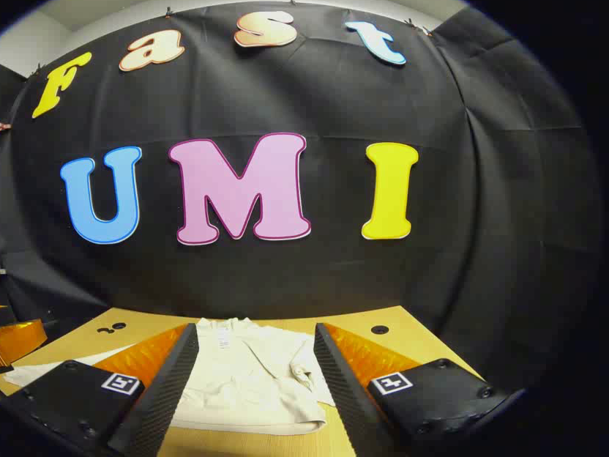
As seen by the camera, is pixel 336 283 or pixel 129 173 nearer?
pixel 129 173

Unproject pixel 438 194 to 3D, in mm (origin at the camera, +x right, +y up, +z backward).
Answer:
(464, 122, -695)

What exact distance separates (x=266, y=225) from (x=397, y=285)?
1.648 ft

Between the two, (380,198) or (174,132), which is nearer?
(174,132)

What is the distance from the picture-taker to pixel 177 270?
1.973ft

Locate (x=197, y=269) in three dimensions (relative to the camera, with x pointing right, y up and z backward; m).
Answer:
(-0.300, -0.138, -0.613)

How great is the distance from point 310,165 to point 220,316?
596mm

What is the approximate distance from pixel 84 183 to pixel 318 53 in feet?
2.772

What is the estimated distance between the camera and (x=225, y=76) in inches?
20.18

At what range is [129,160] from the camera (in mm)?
484

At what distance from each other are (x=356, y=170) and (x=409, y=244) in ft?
1.055

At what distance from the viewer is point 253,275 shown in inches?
25.56

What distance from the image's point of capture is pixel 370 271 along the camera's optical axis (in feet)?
2.334

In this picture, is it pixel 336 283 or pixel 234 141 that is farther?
pixel 336 283

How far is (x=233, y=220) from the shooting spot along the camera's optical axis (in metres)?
0.584

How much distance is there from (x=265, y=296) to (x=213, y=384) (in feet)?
1.147

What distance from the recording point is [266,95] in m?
0.547

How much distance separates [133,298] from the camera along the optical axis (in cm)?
60.7

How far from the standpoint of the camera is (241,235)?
0.604 meters

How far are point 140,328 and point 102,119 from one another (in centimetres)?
74.8

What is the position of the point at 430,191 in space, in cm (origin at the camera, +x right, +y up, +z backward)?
(42.2, 13.0, -68.7)
